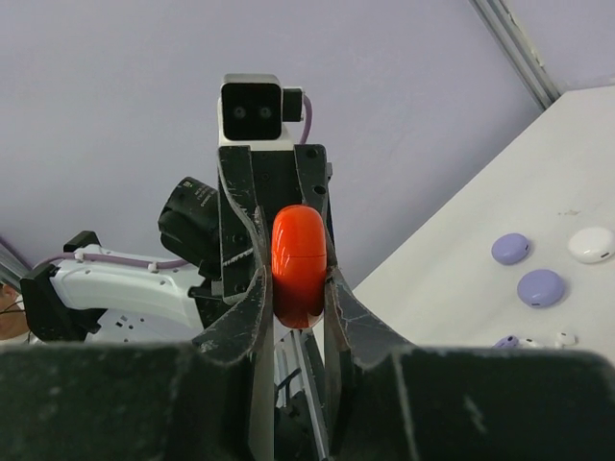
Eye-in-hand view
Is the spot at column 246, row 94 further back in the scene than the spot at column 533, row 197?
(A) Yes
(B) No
(B) No
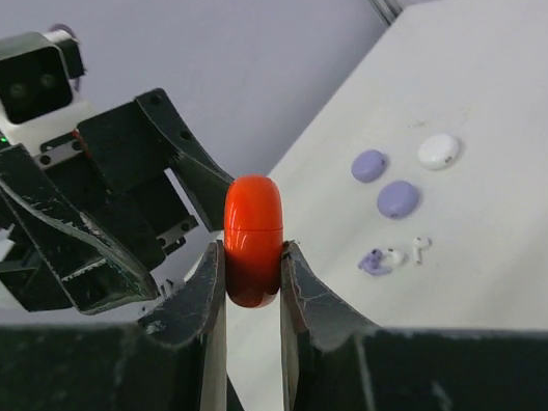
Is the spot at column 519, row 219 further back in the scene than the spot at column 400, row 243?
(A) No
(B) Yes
(A) No
